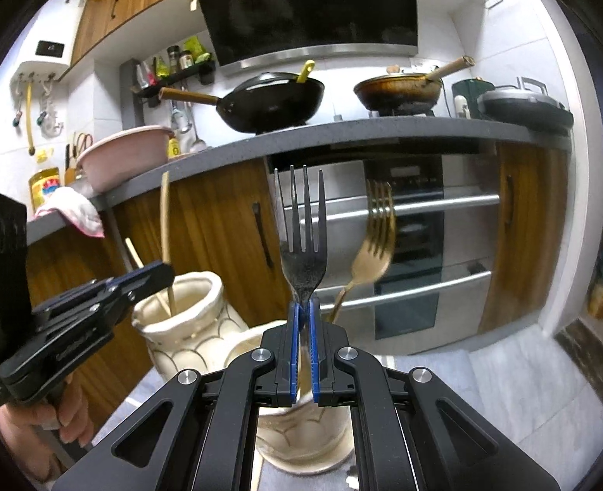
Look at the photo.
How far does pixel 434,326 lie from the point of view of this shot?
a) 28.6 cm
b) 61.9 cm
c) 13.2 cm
b
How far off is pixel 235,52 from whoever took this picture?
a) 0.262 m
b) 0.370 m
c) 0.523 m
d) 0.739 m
d
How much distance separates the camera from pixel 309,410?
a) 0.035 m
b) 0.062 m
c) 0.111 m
c
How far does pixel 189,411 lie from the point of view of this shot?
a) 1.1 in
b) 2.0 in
b
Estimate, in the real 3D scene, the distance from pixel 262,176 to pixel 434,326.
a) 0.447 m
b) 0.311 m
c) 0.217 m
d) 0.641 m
d
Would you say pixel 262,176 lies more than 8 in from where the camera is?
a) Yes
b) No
a
